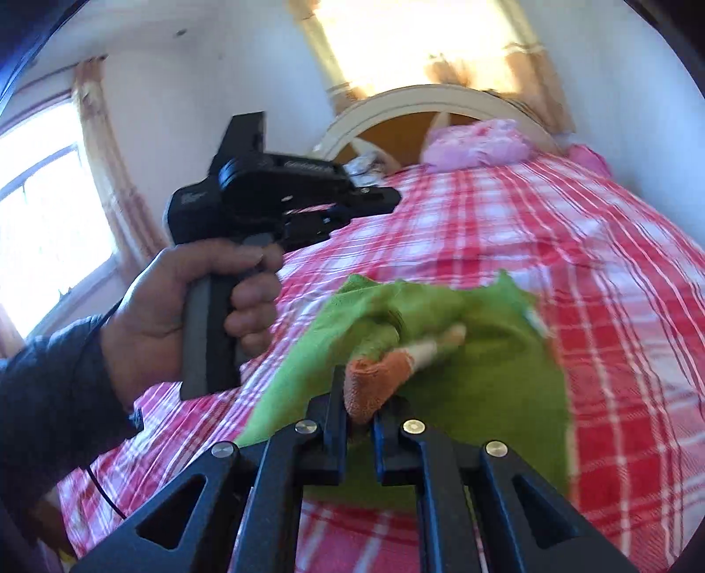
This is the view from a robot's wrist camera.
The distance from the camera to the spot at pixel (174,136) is 146.6 cm.
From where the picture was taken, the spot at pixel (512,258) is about 35.5 cm away.
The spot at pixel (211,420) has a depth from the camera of 29.8 cm.
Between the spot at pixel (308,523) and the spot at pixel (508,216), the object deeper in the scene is the spot at pixel (508,216).
